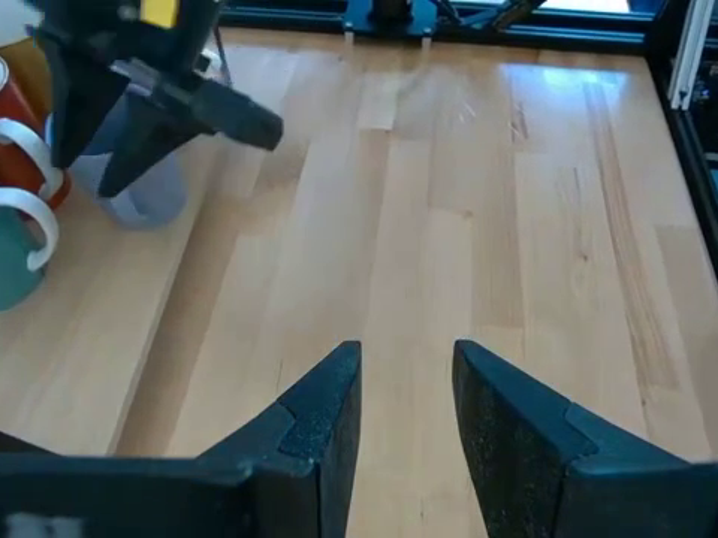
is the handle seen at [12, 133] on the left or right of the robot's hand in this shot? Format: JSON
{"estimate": "left"}

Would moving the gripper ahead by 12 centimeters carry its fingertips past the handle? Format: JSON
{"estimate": false}

